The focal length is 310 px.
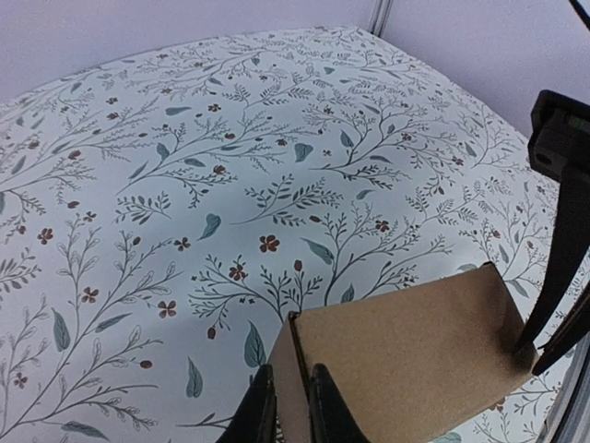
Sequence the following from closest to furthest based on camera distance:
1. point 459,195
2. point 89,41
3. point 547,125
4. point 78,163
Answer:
point 547,125 → point 78,163 → point 459,195 → point 89,41

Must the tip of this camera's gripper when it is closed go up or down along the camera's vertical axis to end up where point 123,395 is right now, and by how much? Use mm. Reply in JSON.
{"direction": "down", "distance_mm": 60}

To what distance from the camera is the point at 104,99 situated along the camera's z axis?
34.5 cm

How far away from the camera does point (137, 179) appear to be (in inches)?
10.56

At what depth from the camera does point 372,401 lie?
92 millimetres

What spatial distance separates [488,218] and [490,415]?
0.697 feet

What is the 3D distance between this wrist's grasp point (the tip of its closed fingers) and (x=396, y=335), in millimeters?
42

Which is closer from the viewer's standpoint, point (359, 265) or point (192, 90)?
point (359, 265)

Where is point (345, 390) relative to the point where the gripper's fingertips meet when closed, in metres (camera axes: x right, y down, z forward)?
(0.017, 0.006, 0.001)

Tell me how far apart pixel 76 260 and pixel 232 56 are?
39.1 cm

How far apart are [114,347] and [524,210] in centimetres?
45.6

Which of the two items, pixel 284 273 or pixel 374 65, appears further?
pixel 374 65

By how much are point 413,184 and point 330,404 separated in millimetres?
291

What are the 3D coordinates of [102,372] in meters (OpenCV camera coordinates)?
(-0.124, 0.102, 0.163)

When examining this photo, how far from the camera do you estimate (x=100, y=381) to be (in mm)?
158

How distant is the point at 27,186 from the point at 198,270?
0.702ft

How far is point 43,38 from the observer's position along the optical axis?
313 mm

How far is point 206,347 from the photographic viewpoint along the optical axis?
18.8 cm

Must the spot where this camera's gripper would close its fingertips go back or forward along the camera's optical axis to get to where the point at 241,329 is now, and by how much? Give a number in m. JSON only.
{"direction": "forward", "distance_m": 0.107}

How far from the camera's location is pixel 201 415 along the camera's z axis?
0.160 metres

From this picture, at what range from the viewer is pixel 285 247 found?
24.7cm

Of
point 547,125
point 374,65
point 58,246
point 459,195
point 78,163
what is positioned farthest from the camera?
point 374,65

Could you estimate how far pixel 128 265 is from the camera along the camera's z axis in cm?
21.4

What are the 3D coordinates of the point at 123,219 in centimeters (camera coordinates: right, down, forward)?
(-14.2, 0.2, 23.9)

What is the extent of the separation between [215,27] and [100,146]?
1.129 feet

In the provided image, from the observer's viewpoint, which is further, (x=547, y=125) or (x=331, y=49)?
(x=331, y=49)

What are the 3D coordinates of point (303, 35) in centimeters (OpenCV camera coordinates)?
(2.3, -36.8, 56.8)
